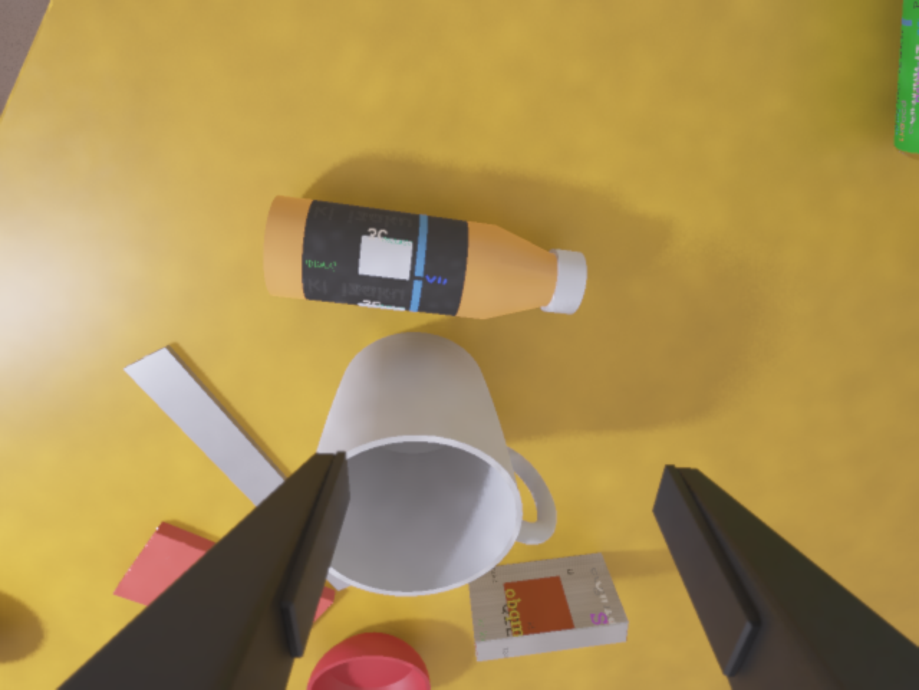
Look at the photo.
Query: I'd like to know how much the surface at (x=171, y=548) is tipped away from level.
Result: about 1 deg
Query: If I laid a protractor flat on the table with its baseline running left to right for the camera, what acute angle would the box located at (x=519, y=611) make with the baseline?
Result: about 5 deg
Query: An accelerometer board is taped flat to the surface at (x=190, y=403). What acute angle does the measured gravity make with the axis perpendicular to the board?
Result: about 0 deg
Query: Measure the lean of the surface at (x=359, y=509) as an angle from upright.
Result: about 2 deg
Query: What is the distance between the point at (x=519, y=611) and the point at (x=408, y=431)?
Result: about 8.4 inches
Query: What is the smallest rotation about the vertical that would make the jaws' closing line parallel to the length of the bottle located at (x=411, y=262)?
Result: about 7 deg
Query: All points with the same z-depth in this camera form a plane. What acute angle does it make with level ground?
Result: about 28 deg
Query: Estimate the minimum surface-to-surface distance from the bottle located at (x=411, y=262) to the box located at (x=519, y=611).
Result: about 8.2 inches
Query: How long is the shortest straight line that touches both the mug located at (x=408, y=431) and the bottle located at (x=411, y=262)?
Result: about 0.9 inches
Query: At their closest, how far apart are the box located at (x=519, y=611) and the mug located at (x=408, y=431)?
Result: about 4.2 inches
